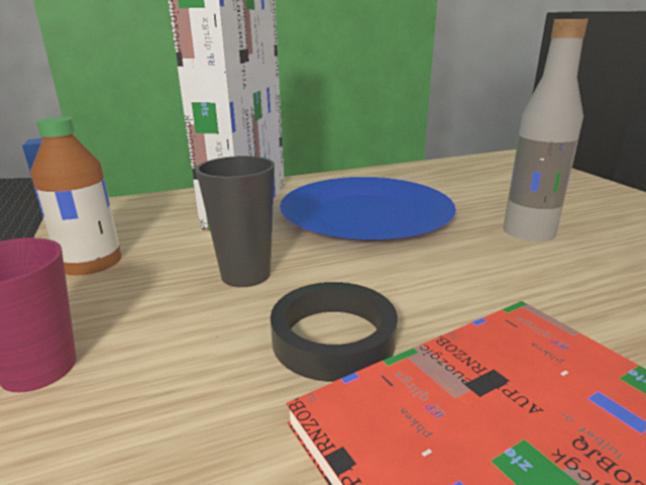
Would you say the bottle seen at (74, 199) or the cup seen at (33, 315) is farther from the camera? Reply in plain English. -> The bottle lies farther out.
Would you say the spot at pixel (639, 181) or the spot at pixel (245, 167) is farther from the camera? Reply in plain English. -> The spot at pixel (639, 181) lies farther out.
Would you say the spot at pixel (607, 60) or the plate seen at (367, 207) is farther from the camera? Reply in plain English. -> The spot at pixel (607, 60) lies farther out.
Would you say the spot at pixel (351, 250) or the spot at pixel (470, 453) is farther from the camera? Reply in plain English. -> The spot at pixel (351, 250) lies farther out.
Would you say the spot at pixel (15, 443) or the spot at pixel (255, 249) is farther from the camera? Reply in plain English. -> The spot at pixel (255, 249) lies farther out.
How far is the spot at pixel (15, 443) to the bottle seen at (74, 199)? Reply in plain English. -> Around 23.3 cm, point to point.
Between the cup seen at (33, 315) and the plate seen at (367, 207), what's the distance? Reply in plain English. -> It's about 42.0 cm.
